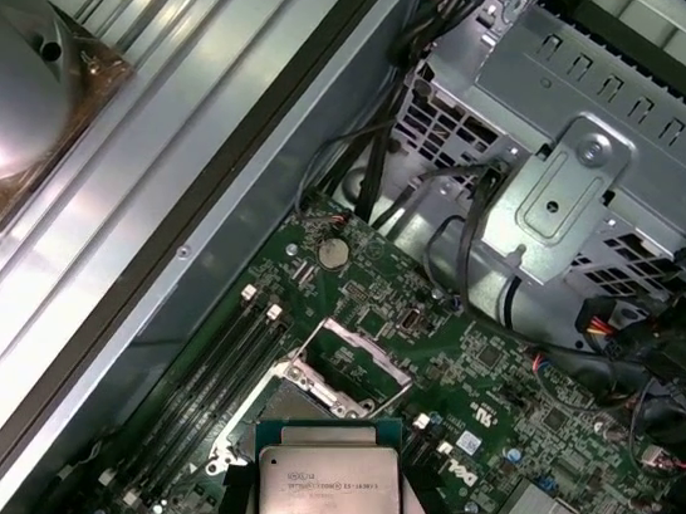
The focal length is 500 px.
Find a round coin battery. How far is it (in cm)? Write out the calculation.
Position in the image: (333, 251)
Edges: (318, 253), (349, 253)
Span in pixels = 349 - 318 = 31 px
Physical span ≈ 2.1 cm
Distance from the camera = focal length · physical span / span in pixels = 500 · 2.1 / 31 = 33.9 cm
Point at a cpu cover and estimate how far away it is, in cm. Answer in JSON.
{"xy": [381, 357], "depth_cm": 32.6}
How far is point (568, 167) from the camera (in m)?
0.25
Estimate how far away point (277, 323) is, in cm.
32.8
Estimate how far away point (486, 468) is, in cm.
32.1
